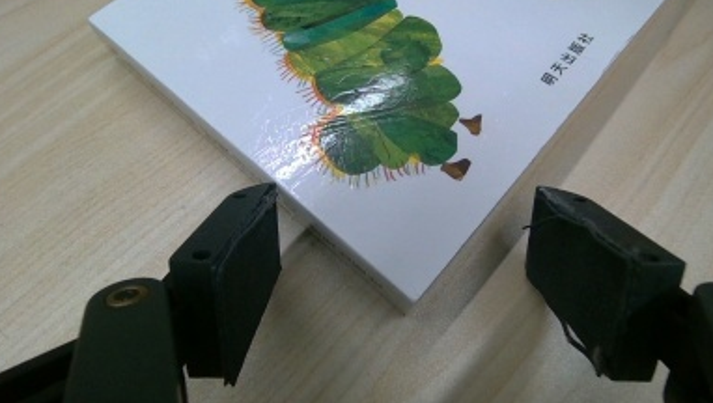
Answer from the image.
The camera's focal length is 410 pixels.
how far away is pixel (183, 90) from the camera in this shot roughly 10.4 cm
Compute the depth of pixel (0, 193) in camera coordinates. roughly 12.0 cm
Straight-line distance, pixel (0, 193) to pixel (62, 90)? roughly 3.8 cm
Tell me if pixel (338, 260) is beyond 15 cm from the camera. no
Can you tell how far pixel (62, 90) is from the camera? roughly 13.5 cm
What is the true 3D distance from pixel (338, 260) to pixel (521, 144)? roughly 5.4 cm
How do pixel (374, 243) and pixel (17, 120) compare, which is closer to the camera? pixel (374, 243)
